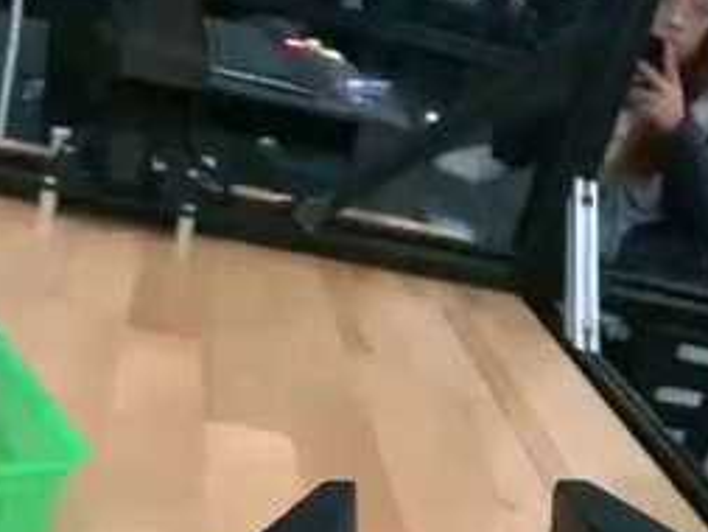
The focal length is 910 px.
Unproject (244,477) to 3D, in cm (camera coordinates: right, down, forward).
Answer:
(-5.2, 10.1, 42.4)

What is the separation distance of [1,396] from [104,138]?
409 mm

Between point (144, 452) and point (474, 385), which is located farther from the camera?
point (474, 385)

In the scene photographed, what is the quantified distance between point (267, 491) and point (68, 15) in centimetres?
83.8

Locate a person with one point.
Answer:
[687,74]

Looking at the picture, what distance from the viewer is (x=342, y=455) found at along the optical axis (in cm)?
46.8

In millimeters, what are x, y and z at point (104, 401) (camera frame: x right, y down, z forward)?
(-128, 70, 458)

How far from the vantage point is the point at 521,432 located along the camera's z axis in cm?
55.0

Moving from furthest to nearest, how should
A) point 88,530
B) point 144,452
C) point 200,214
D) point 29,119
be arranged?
point 29,119 > point 200,214 > point 144,452 > point 88,530

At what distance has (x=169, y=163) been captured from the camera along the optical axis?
0.749 metres

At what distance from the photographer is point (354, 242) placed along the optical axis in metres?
0.784

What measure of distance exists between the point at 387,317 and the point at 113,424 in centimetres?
28.4

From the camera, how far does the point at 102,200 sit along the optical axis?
0.723 meters

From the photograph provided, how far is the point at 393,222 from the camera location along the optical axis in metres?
0.827

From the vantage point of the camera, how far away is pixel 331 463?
1.507 ft

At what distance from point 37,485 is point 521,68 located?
582mm

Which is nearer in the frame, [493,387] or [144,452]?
[144,452]

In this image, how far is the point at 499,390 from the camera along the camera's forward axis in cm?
60.4
